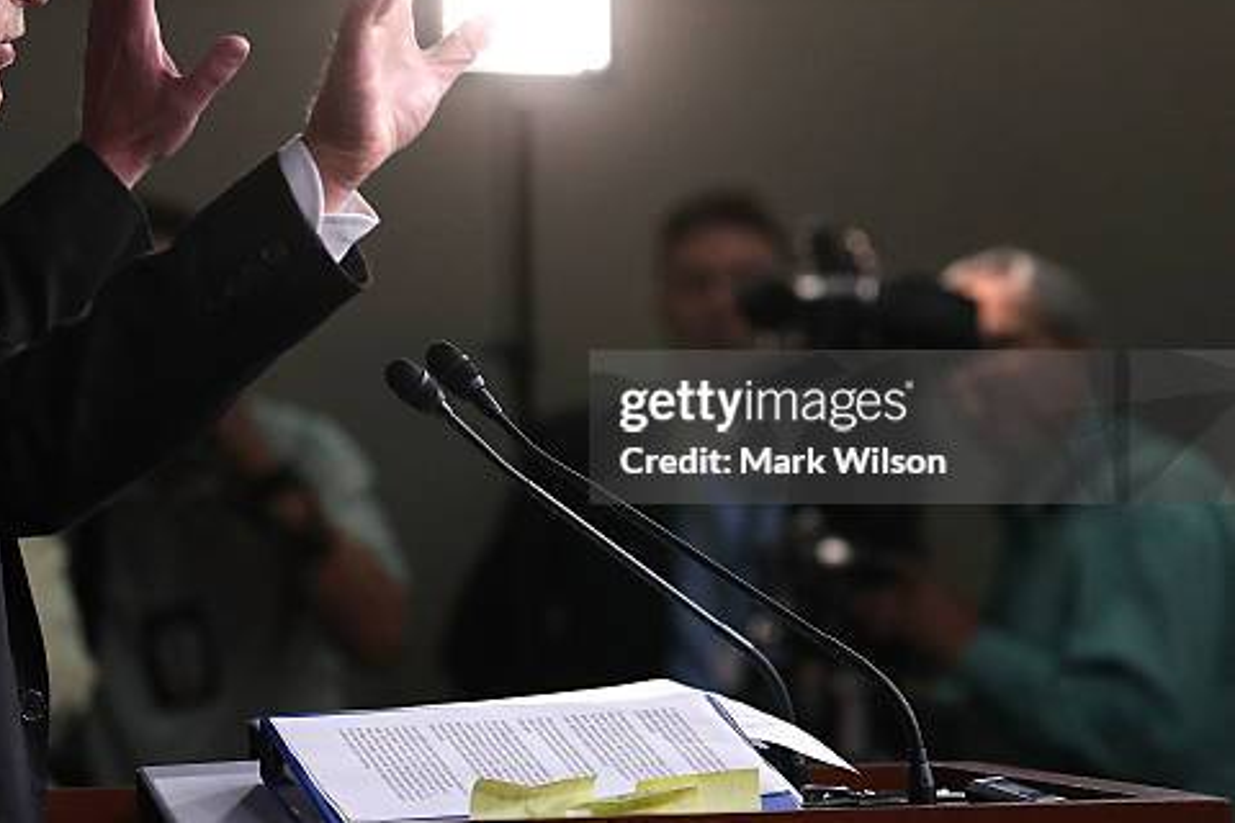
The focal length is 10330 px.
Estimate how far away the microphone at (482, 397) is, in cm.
613.1
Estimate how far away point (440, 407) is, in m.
6.119
